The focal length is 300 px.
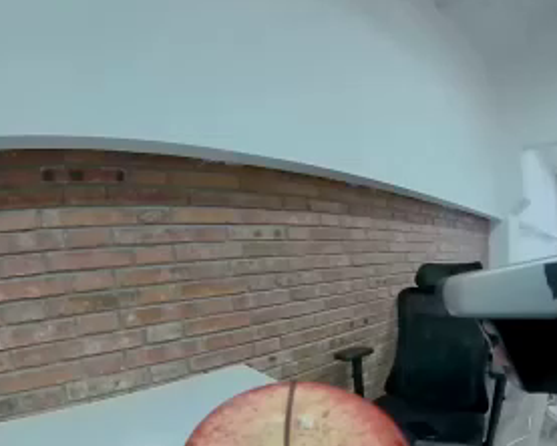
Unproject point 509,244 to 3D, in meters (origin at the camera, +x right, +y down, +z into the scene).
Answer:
(2.196, 0.082, 2.490)

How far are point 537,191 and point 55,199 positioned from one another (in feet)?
13.17

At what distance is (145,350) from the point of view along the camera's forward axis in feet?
2.52

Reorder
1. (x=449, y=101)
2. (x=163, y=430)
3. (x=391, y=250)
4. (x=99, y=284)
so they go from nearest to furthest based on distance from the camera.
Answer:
(x=163, y=430) → (x=99, y=284) → (x=391, y=250) → (x=449, y=101)

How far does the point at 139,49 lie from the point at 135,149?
268 millimetres

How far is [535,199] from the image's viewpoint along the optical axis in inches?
109.79

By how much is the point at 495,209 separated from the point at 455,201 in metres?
0.98

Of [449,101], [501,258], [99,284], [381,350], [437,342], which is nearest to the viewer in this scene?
[99,284]

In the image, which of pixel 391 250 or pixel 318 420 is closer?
pixel 318 420

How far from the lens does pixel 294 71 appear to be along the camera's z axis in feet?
3.55

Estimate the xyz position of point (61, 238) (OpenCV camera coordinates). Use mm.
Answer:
(-554, 10, 704)

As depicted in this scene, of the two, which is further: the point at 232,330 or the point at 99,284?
the point at 232,330

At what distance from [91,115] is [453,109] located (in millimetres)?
2145

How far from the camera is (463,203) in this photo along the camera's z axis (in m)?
1.92

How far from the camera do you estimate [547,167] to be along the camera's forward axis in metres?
2.91

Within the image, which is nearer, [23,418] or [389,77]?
[23,418]

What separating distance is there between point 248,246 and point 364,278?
643mm

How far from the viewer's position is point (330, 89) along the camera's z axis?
3.886 feet

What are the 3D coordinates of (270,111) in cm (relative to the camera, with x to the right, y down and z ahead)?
(-2.7, -35.8, 99.5)

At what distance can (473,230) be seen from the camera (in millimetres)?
2393

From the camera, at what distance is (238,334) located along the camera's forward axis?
950 millimetres

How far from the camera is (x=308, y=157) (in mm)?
1068

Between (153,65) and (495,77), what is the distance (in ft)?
10.82
